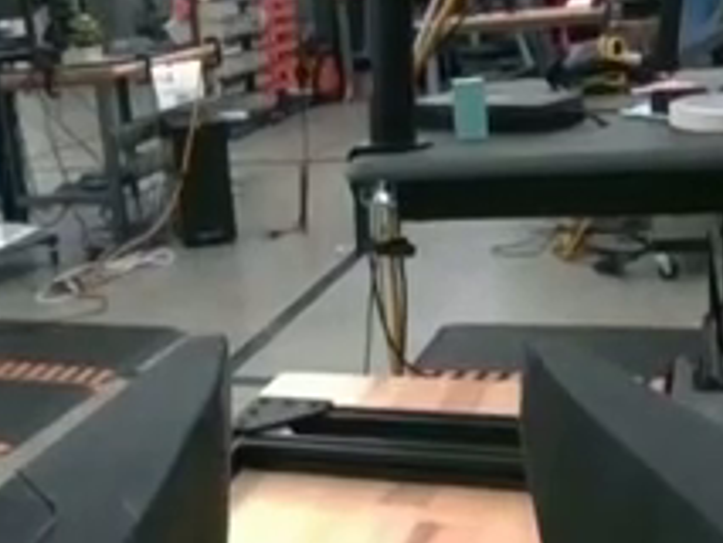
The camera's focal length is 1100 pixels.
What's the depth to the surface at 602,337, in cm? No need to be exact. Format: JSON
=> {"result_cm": 320}
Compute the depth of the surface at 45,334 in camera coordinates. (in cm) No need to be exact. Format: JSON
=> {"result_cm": 372}
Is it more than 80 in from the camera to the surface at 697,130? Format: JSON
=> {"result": false}
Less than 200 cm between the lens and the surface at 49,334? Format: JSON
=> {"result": false}
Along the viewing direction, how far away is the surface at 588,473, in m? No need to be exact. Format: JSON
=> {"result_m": 0.09}
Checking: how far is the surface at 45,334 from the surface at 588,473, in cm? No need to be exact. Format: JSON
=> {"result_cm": 380}
